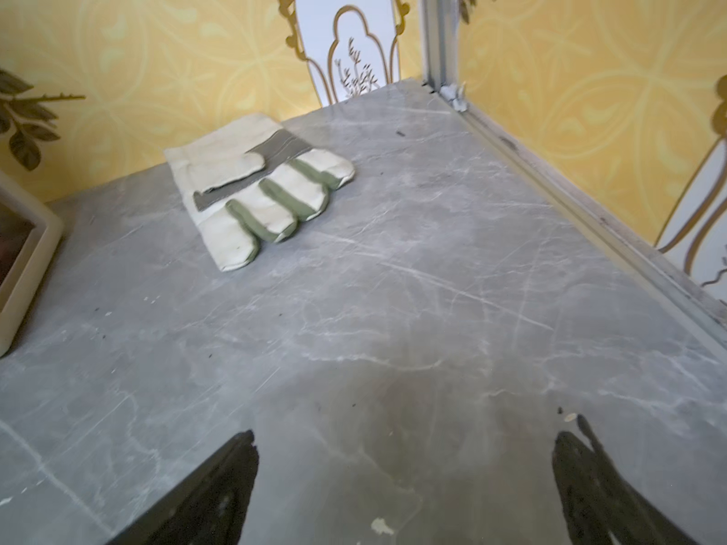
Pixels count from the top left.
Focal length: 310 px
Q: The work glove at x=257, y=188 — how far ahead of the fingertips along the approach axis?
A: The work glove at x=257, y=188: 0.236 m.
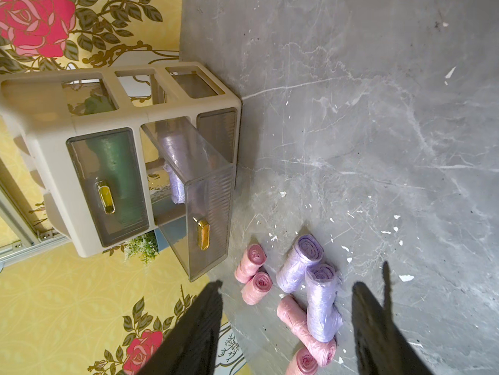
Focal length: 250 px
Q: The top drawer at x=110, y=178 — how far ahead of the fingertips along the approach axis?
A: The top drawer at x=110, y=178: 0.222 m.
